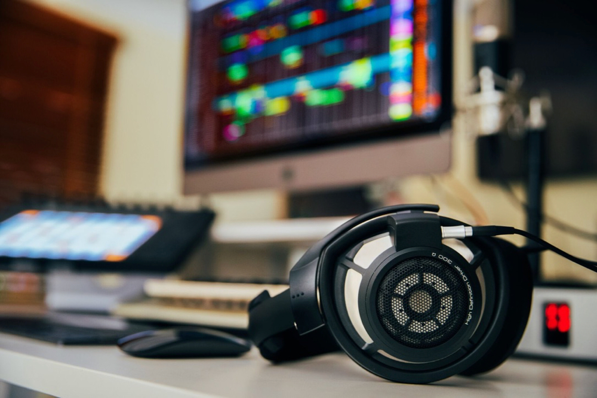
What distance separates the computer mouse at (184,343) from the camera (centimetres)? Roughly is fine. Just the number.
67
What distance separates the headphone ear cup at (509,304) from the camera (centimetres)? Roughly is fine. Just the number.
60
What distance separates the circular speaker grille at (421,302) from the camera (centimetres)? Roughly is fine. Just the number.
59
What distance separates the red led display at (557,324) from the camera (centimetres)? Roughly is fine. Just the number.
74
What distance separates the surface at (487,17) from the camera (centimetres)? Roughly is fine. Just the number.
110
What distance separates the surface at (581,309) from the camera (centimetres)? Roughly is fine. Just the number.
72
